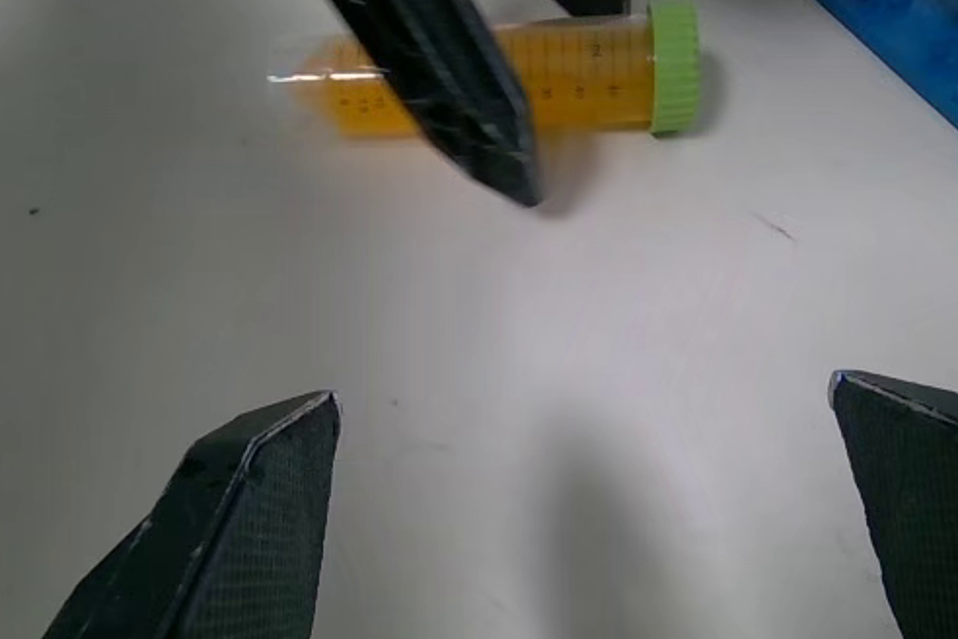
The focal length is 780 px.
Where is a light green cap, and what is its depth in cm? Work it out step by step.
Position in the image: (674, 24)
Endpoints: (674, 0), (676, 131)
Size in pixels = √((676 − 674)² + (131 − 0)²) = 131 px
Real size ≈ 3.3 cm
Depth = focal length × real size ÷ size in pixels = 780 × 3.3 ÷ 131 = 19.6 cm
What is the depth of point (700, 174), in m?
0.209
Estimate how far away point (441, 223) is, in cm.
20.0
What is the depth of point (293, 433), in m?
0.084
